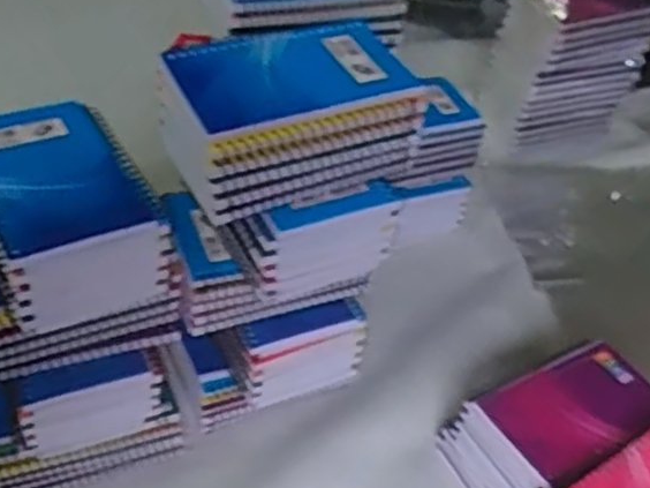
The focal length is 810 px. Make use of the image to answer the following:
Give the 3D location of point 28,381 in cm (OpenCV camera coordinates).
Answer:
(-18.7, 8.6, 50.5)

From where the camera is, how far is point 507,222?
838 mm

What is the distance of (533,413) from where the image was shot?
0.558 m

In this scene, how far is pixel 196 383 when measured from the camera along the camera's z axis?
58.5 cm

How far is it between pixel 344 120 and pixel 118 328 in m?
0.196

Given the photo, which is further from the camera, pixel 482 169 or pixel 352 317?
pixel 482 169

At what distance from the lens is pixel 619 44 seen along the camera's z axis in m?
0.867

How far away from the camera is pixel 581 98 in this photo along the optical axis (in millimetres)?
909

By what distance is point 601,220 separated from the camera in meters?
0.861

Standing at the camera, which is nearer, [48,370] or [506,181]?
[48,370]

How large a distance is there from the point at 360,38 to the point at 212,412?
292mm

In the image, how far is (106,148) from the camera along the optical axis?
1.635ft

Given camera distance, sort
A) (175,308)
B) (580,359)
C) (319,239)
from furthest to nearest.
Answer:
(580,359)
(175,308)
(319,239)

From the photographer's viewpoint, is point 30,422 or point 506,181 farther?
point 506,181

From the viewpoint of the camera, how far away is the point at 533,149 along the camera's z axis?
0.944 metres

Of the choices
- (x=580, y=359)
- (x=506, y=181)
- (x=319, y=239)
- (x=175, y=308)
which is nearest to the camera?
(x=319, y=239)

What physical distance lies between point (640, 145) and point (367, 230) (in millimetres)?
612

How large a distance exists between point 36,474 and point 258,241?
0.240m

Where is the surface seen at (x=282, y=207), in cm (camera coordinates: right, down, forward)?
(-2.4, -2.1, 47.2)

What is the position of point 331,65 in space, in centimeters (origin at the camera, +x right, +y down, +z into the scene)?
(0.4, -10.5, 48.9)

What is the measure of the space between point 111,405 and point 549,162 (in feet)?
2.022

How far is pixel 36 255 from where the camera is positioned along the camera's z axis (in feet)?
1.375

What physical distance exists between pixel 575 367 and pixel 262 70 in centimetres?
31.7
